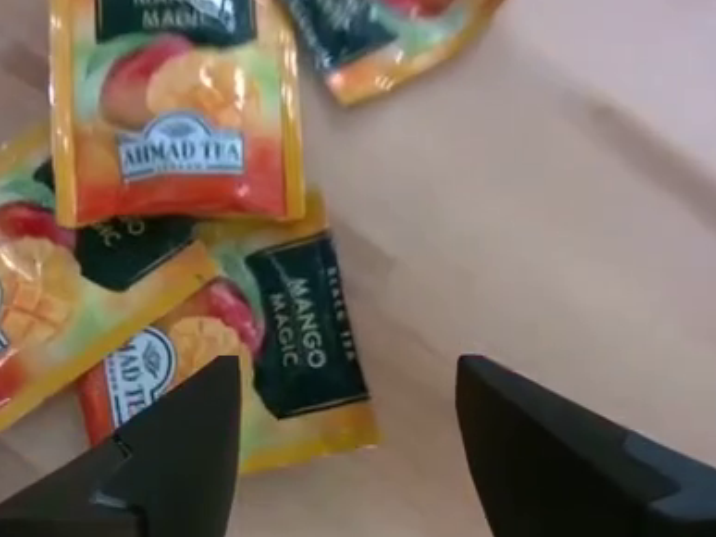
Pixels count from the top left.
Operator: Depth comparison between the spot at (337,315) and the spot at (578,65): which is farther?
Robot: The spot at (578,65)
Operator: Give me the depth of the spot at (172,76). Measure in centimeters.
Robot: 15.3 centimeters
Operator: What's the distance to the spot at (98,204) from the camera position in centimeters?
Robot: 14.3 centimeters
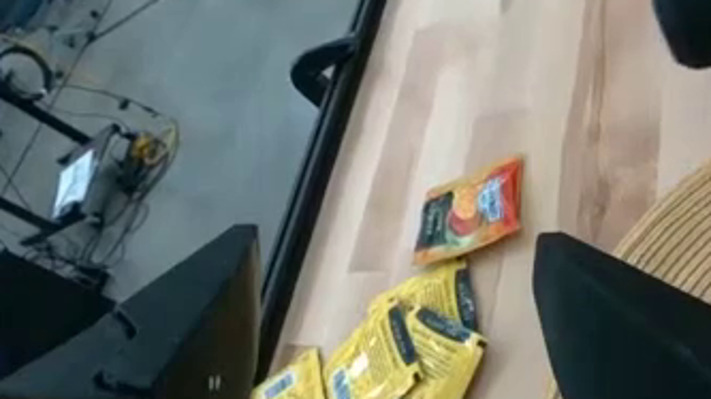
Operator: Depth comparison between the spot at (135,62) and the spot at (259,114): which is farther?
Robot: The spot at (135,62)
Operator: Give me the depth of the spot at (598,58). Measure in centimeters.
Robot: 42.6 centimeters
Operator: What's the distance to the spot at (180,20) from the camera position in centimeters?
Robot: 387.6 centimeters
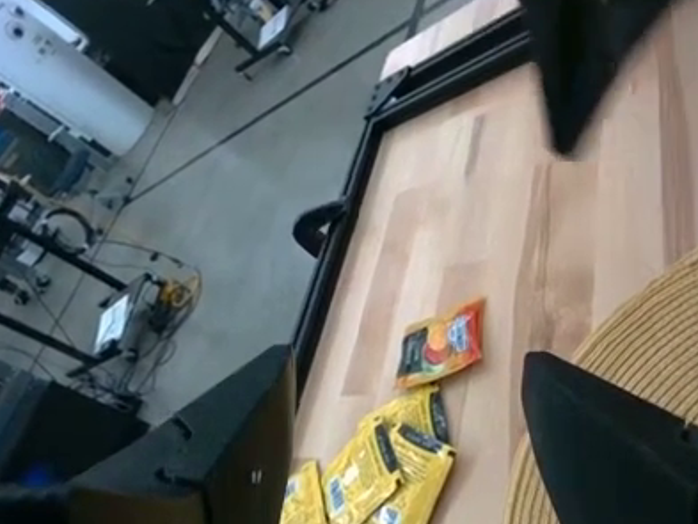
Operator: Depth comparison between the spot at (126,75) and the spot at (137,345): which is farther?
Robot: The spot at (126,75)
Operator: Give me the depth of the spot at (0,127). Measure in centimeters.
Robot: 505.9 centimeters
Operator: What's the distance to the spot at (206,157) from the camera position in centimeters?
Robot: 429.8 centimeters
